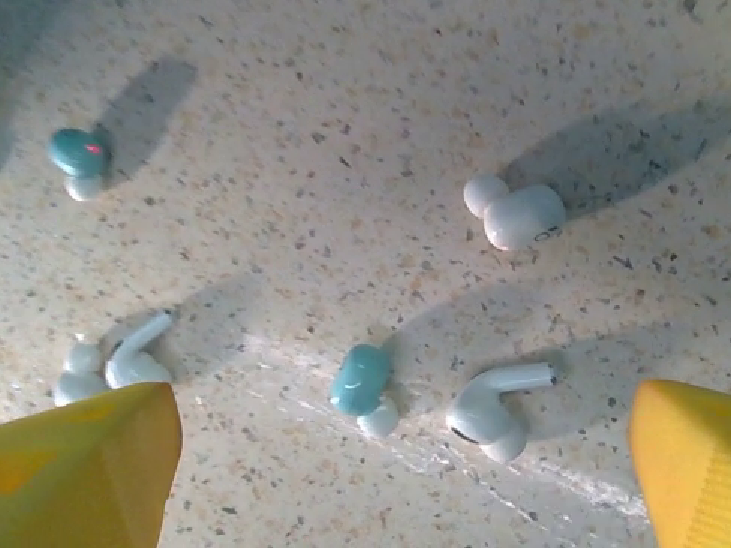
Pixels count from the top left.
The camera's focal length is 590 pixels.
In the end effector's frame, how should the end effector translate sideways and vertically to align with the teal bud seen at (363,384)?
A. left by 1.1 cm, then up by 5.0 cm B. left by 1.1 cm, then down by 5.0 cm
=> B.
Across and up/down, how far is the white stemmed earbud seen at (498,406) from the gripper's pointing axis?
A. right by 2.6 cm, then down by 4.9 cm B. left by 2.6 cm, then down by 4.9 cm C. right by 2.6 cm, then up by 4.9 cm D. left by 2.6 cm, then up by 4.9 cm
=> A.
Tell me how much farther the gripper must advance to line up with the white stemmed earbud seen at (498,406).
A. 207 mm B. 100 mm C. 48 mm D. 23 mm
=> C.
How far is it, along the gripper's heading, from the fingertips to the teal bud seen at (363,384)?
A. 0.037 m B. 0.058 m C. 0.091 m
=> B.
